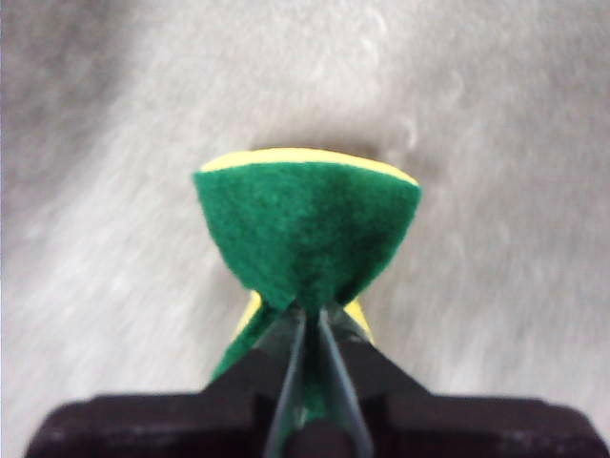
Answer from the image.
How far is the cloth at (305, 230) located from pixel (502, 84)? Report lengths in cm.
8.7
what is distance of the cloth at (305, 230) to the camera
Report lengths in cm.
12.9
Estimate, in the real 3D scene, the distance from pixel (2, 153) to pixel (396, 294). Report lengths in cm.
15.6
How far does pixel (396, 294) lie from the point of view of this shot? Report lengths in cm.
15.6
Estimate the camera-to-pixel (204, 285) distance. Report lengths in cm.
15.9
